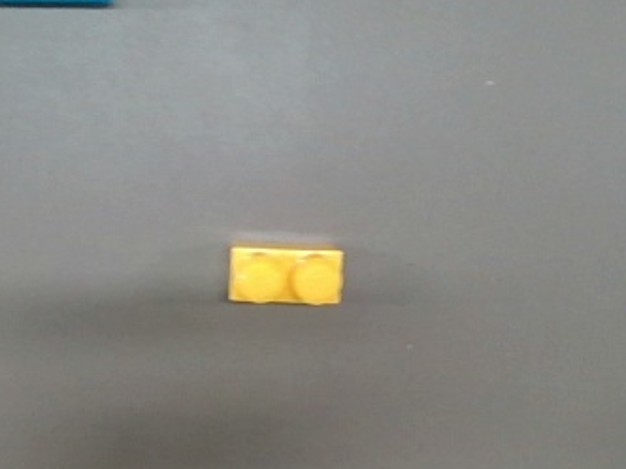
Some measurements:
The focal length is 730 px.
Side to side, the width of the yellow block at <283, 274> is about 3.1 centimetres.
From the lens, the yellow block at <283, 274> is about 41.3 centimetres away.
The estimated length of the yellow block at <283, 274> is 6.2 centimetres.
